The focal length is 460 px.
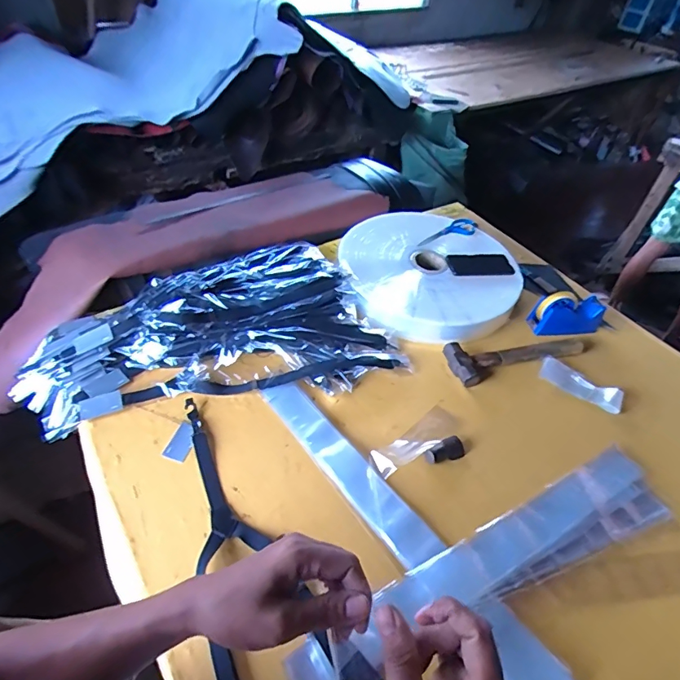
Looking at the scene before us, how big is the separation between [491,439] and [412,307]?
0.330m

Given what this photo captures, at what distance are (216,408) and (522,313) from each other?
28.96 inches

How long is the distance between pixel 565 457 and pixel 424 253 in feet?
1.848

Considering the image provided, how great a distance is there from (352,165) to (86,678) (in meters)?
1.418

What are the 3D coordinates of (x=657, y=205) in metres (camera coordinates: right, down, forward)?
(1.398, -0.594, 2.005)

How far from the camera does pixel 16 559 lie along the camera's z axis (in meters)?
1.406

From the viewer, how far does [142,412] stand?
0.837 m

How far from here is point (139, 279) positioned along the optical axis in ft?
3.392

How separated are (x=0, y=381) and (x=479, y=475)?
1.061m

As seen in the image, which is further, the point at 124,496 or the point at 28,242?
the point at 28,242

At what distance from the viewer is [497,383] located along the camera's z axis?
3.083 feet

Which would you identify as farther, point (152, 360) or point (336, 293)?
point (336, 293)

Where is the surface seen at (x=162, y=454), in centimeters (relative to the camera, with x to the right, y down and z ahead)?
(-30.2, 19.5, 77.6)

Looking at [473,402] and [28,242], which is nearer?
[473,402]

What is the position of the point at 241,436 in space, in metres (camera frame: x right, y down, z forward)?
(-0.176, 0.173, 0.818)

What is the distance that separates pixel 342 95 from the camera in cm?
179.4

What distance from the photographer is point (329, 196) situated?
137.3cm

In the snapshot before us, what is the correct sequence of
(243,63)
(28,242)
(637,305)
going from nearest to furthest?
(28,242) < (243,63) < (637,305)

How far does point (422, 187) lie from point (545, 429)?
87.0cm

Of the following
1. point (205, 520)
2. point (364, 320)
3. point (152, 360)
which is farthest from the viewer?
point (364, 320)

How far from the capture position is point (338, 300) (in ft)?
3.314

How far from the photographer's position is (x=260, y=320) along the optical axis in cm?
94.9

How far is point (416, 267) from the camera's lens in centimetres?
110.4
